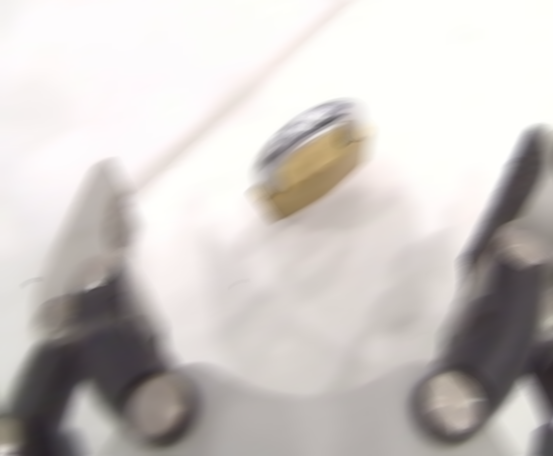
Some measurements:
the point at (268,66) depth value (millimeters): 179
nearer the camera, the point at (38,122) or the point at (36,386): point at (36,386)
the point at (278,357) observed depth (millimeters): 162
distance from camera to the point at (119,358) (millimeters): 72
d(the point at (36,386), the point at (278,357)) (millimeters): 98
